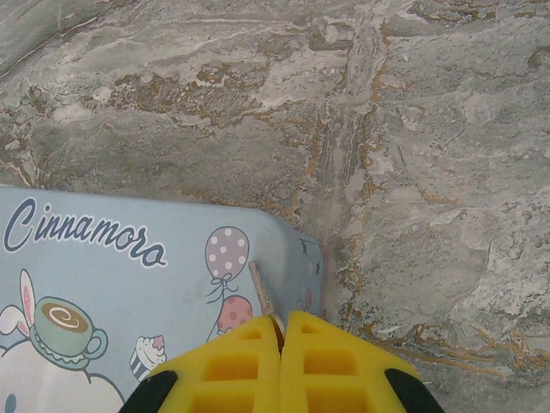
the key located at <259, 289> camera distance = 4.0 inches
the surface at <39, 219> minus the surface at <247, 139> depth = -2.3 inches
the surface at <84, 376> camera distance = 4.8 inches
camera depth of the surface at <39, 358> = 5.1 inches
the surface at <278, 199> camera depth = 7.3 inches
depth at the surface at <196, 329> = 4.4 inches
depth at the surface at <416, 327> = 6.0 inches
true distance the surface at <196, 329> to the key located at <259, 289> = 1.1 inches
